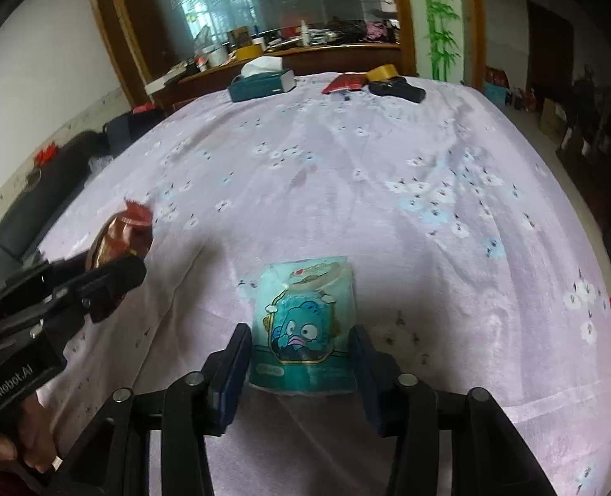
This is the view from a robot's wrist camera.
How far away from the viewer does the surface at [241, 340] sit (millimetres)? The surface at [241, 340] sits about 100 millimetres away.
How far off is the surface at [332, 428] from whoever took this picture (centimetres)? Close to 10.1 centimetres.
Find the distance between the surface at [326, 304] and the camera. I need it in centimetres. Depth: 12.6 centimetres.
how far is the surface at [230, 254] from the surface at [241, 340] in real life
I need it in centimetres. Best guess: 10.4 centimetres.
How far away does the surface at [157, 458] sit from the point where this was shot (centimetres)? Depth: 9.1 centimetres.
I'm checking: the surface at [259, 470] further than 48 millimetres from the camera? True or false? True
